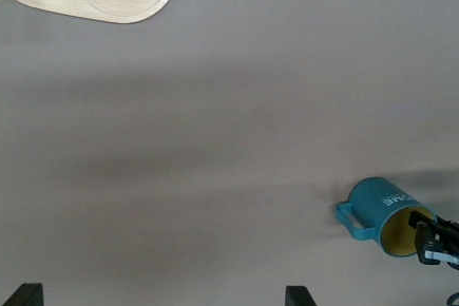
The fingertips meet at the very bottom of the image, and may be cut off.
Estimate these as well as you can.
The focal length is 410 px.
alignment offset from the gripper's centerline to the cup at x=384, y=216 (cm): 25.8 to the right, then 7.0 down
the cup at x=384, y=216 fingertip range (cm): 44.6
